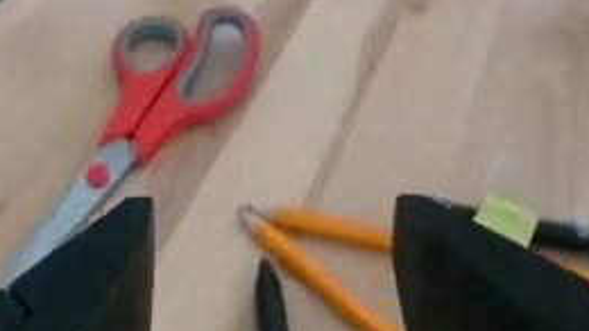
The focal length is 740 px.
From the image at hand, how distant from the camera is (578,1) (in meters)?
0.39

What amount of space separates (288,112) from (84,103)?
9.5 cm

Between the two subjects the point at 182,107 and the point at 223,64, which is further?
the point at 223,64

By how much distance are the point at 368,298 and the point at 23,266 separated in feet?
0.42

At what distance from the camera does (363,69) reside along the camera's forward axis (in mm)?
354

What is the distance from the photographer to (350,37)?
370mm

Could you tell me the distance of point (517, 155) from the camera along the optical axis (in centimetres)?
31.8

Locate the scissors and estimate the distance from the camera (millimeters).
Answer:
[164, 109], 317 millimeters

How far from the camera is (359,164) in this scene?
0.31 meters

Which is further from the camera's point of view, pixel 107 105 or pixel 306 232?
pixel 107 105

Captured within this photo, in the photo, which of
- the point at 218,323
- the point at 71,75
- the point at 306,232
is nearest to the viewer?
the point at 218,323

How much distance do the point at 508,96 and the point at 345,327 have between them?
0.14 m

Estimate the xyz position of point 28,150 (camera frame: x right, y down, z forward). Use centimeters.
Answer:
(-11.7, -0.6, 31.1)

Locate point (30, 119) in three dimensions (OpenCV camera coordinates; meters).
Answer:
(-0.121, -0.021, 0.324)

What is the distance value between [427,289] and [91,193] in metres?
0.22

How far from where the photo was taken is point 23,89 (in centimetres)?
33.7

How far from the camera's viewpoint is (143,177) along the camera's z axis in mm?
302

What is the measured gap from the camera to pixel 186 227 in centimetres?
28.6
